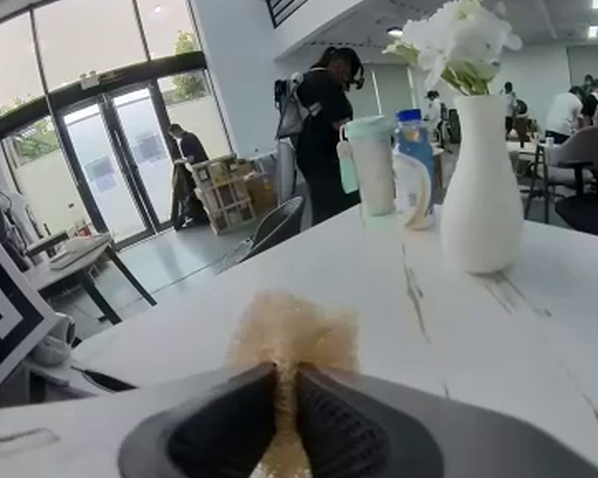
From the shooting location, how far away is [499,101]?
19.0 cm

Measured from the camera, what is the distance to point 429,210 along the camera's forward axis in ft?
1.28

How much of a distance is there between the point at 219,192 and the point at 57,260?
7.198ft

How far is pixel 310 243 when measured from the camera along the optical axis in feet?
1.51

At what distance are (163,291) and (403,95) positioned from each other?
246.44 inches

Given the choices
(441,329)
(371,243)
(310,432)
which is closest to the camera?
(310,432)

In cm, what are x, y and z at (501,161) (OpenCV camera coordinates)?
(21.3, -8.2, 21.7)

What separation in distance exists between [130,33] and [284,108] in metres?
3.87

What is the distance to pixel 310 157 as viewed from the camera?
1469 millimetres

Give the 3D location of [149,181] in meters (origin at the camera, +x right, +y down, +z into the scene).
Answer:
(-2.404, -0.947, 3.599)

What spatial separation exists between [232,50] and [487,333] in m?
4.85

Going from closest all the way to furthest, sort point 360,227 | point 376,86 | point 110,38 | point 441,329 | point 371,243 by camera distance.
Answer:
point 441,329, point 371,243, point 360,227, point 110,38, point 376,86

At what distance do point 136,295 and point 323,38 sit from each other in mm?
5128

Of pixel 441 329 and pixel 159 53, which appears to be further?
pixel 159 53

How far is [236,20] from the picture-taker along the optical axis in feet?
11.20

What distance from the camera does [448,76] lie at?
219 millimetres

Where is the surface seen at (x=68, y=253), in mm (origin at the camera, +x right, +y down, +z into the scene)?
(-1144, 73, 964)

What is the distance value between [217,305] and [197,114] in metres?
4.39

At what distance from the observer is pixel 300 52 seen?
4.14 meters

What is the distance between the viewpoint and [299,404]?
98 millimetres

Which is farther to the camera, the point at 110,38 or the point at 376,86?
the point at 376,86

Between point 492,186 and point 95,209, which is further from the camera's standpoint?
point 95,209

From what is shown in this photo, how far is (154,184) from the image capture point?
11.972 ft
